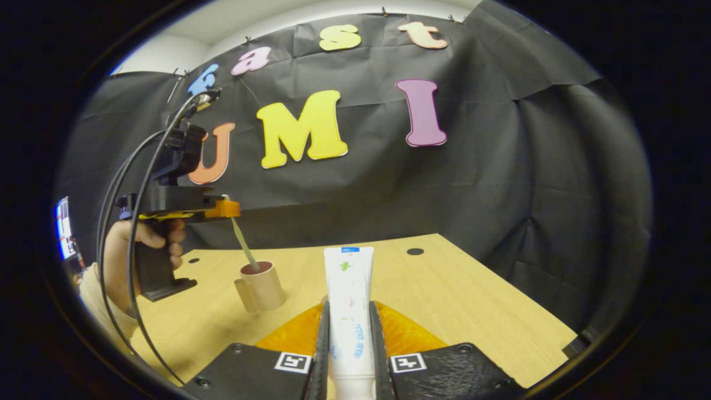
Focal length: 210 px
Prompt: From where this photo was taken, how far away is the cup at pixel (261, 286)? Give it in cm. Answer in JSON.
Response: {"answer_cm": 31.0}

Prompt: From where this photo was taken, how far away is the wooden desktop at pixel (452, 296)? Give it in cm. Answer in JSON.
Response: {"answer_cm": 30.8}

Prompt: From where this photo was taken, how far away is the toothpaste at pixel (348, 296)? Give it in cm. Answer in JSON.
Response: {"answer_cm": 12.3}

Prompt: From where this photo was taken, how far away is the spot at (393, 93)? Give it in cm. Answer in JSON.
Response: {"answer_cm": 64.8}

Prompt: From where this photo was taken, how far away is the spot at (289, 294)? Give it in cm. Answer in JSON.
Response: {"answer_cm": 37.9}

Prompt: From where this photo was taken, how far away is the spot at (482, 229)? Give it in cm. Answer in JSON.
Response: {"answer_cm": 63.7}

